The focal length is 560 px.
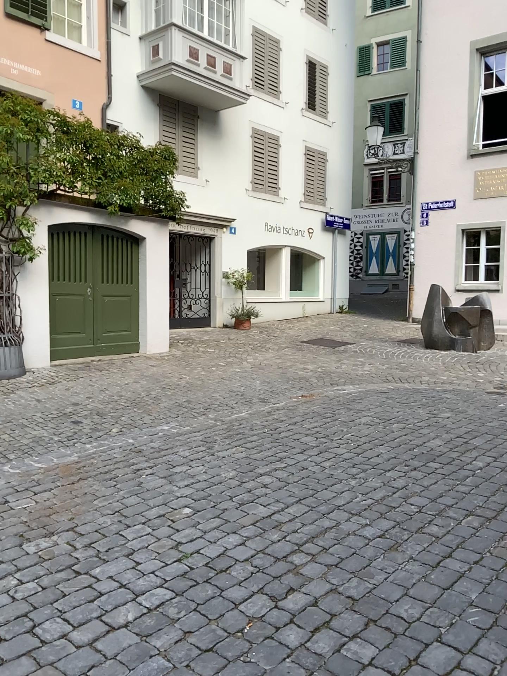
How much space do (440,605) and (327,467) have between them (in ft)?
5.81

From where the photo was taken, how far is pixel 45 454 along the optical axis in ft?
14.6

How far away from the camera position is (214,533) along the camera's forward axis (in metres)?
3.09

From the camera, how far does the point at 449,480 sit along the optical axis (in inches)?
153

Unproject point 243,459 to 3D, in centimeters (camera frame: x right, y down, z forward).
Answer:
(-9, 95, 434)

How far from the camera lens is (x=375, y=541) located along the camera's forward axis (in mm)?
3008

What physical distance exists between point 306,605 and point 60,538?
1404 mm

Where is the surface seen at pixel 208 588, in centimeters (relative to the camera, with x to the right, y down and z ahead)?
(-21, 114, 254)

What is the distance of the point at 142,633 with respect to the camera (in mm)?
2229

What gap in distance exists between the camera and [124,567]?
272 centimetres

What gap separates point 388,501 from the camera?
3537 millimetres

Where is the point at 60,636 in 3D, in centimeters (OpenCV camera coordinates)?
(-77, 119, 222)

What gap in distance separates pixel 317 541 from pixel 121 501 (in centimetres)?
127

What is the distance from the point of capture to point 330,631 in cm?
225

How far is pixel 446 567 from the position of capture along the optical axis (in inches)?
108
